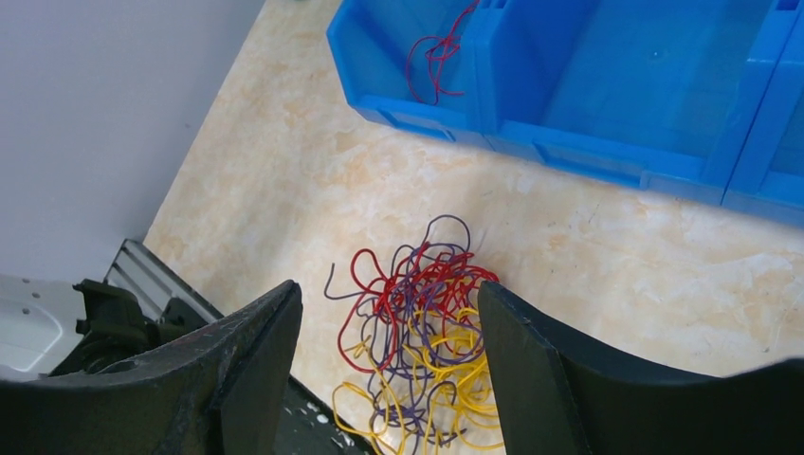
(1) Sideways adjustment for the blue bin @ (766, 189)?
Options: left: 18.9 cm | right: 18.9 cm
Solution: right: 18.9 cm
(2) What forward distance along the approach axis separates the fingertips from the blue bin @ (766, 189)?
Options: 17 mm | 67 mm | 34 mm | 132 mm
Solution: 67 mm
